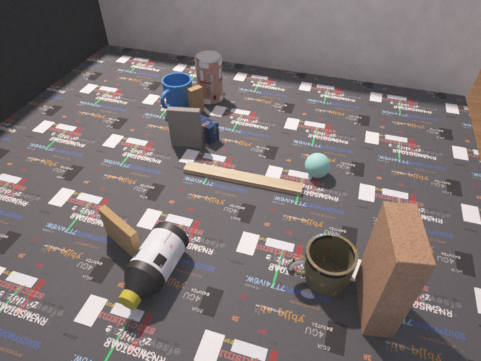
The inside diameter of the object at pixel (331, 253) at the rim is 0.068 meters.
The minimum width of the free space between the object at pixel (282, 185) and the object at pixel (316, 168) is 0.025 meters.
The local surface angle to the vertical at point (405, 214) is 90°.
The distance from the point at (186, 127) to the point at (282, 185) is 0.246 meters.
